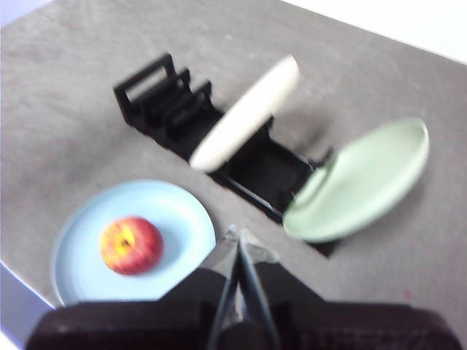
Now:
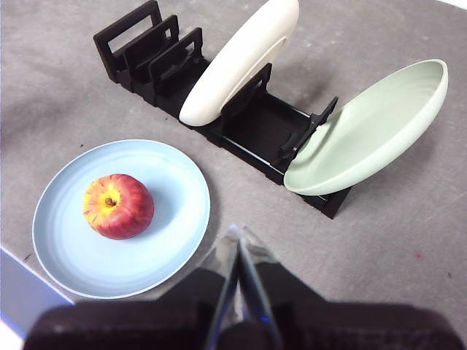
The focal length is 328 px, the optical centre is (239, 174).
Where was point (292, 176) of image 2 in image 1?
[291, 218]
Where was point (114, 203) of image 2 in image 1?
[129, 245]
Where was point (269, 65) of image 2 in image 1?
[272, 118]
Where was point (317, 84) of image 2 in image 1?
[316, 130]
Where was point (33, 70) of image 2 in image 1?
[56, 113]
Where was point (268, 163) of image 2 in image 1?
[269, 204]
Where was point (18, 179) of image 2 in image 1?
[40, 217]
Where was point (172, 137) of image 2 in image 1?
[181, 178]
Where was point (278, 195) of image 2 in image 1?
[278, 235]
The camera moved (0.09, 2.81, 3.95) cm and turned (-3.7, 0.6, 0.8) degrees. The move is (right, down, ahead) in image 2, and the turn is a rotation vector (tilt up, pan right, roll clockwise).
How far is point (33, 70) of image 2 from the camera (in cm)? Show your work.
Same point in image 1: (56, 113)
Lens distortion: small
Corrected for the turn = (56, 113) rotated by (3.7, -0.6, -0.8) degrees = (48, 93)
Disparity in y = 93 - 70 = 23 px
Pixels from centre = 93 - 174 = -81 px
Depth = (focal length · move down - pixels from centre · move ahead) / disparity = (328 · 2.81 - (-81) · 3.95) / 23 = (921.68 - (-319.95)) / 23 = 1241.63 / 23 = 54.0 cm
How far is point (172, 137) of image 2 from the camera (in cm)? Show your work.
Same point in image 1: (181, 178)
Lens distortion: small
Corrected for the turn = (181, 178) rotated by (3.7, -0.6, -0.8) degrees = (177, 158)
Disparity in y = 158 - 137 = 21 px
Pixels from centre = 158 - 174 = -16 px
Depth = (focal length · move down - pixels from centre · move ahead) / disparity = (328 · 2.81 - (-16) · 3.95) / 21 = (921.68 - (-63.2)) / 21 = 984.88 / 21 = 46.9 cm
